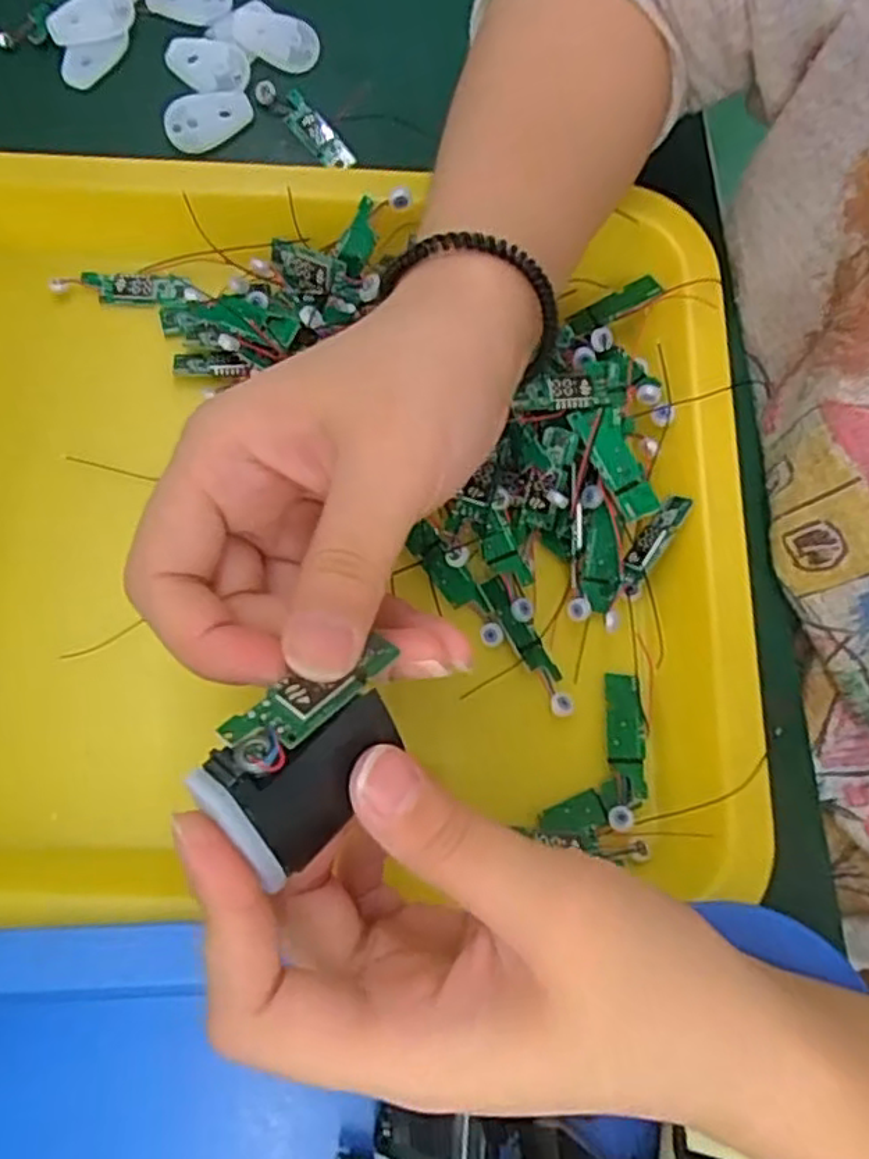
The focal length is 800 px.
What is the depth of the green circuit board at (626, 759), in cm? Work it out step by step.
Edge pixels: (623, 674), (626, 828)
Physical span ≈ 5.2 cm
Span in pixels = √((626 - 623)² + (828 - 674)²) = 154 px
Depth = focal length × physical span / span in pixels = 800 × 5.2 / 154 = 27.0 cm
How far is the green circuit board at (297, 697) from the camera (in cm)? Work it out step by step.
Edge pixels: (227, 747), (381, 636)
Physical span ≈ 3.8 cm
Span in pixels = √((381 - 227)² + (747 - 636)²) = 190 px
Depth = focal length × physical span / span in pixels = 800 × 3.8 / 190 = 16.0 cm
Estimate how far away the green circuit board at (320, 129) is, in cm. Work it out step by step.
Edge pixels: (286, 93), (354, 166)
Physical span ≈ 4.1 cm
Span in pixels = √((354 - 286)² + (166 - 93)²) = 100 px
Depth = focal length × physical span / span in pixels = 800 × 4.1 / 100 = 32.8 cm
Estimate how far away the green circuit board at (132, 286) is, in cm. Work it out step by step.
Edge pixels: (86, 287), (198, 290)
Physical span ≈ 4.3 cm
Span in pixels = √((198 - 86)² + (290 - 287)²) = 112 px
Depth = focal length × physical span / span in pixels = 800 × 4.3 / 112 = 30.7 cm
